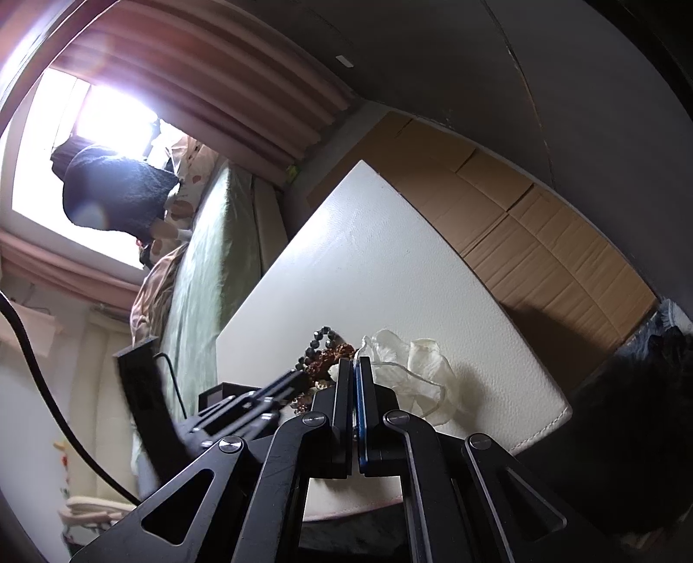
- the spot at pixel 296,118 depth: 129.6 cm.
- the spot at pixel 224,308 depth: 59.4 cm.
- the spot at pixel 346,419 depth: 7.9 cm.
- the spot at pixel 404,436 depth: 6.8 cm.
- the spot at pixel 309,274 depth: 33.1 cm.
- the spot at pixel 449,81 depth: 49.3 cm.
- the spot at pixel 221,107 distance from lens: 106.7 cm.
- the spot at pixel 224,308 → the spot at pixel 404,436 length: 61.4 cm.
